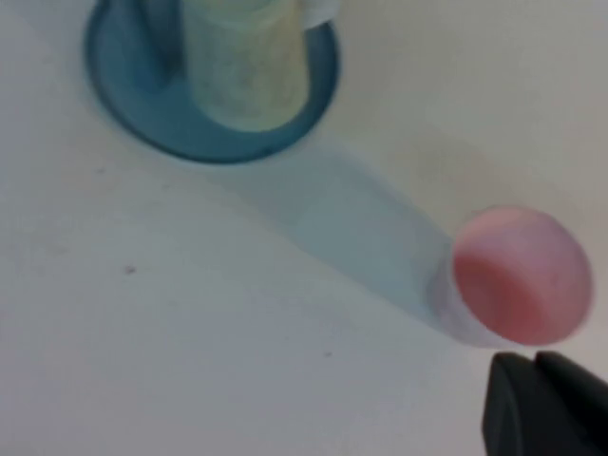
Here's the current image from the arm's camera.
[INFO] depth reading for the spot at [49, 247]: 39 cm
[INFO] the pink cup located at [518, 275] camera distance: 37 cm
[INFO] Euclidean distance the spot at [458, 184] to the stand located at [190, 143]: 20 cm
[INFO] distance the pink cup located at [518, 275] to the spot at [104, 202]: 28 cm
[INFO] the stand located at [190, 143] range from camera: 42 cm
